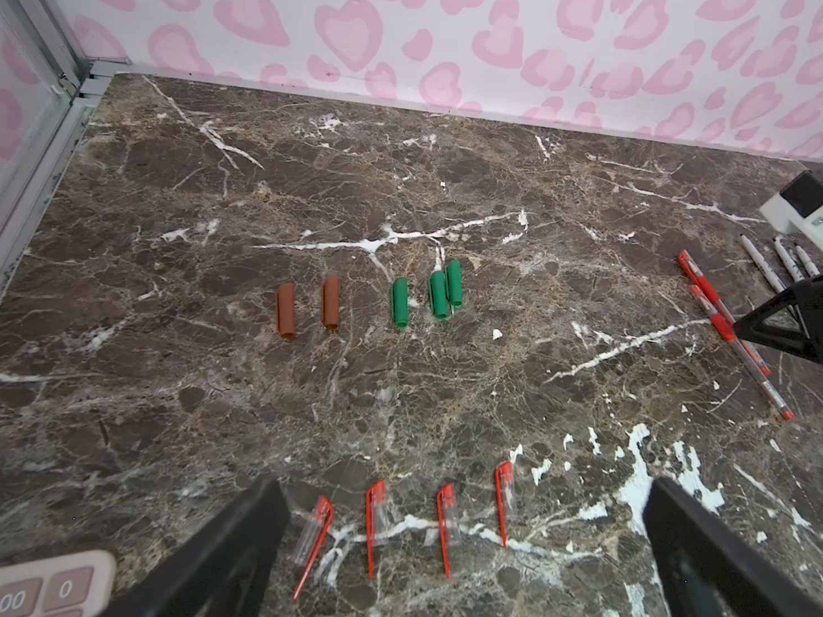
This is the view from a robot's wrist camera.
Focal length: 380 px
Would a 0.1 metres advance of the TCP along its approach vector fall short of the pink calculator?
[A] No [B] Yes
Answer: A
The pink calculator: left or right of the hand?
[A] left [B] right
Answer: A
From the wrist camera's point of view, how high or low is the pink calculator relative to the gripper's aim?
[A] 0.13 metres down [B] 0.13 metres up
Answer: A
